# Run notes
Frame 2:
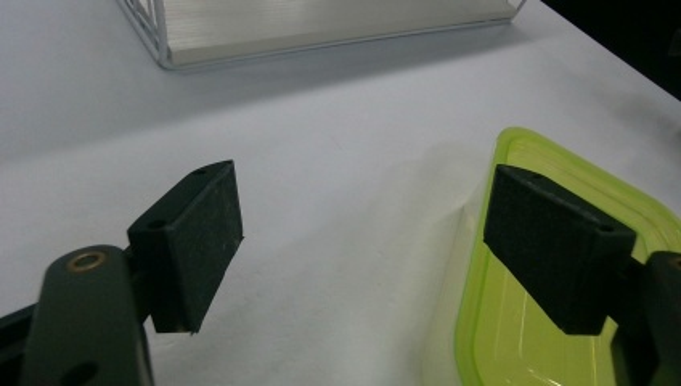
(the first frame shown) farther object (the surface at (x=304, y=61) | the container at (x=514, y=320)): surface at (x=304, y=61)
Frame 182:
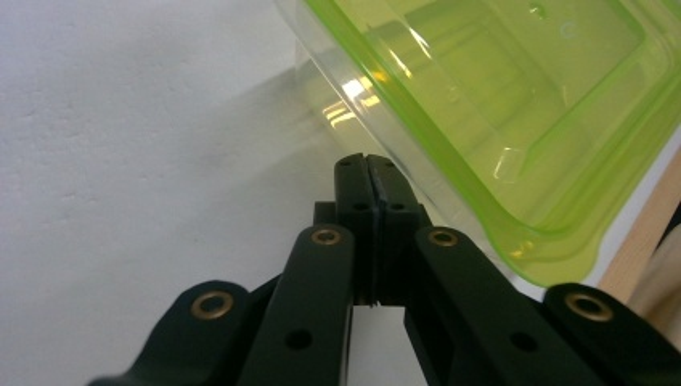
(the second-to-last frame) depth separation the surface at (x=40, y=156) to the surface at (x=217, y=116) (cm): 4.4
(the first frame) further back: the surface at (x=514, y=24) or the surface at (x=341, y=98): surface at (x=514, y=24)
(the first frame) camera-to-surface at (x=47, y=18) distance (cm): 20.0
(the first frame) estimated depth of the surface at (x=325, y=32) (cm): 25.8
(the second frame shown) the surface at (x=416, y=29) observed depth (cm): 16.0
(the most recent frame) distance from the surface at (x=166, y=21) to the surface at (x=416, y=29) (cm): 10.5
